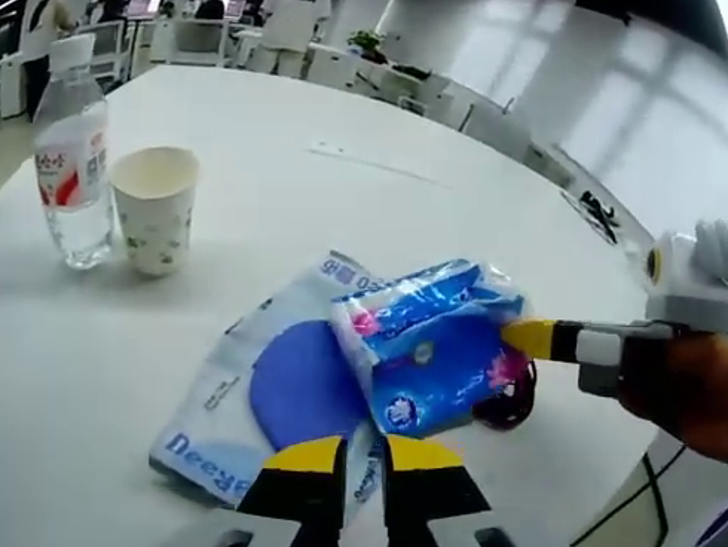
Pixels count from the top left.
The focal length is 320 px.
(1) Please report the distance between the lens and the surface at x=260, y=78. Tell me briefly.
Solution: Approximately 748 mm.
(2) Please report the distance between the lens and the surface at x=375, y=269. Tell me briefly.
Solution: Approximately 309 mm.
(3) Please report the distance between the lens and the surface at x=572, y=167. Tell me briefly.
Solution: Approximately 2161 mm.
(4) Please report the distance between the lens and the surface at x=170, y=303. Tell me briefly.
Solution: Approximately 197 mm.
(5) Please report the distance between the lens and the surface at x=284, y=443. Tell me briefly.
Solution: Approximately 154 mm.
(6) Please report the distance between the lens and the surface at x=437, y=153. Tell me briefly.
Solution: Approximately 717 mm.
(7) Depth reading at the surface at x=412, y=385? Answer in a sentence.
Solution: I'd estimate 192 mm.
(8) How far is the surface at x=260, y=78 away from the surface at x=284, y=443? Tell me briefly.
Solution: Roughly 925 mm in a straight line.
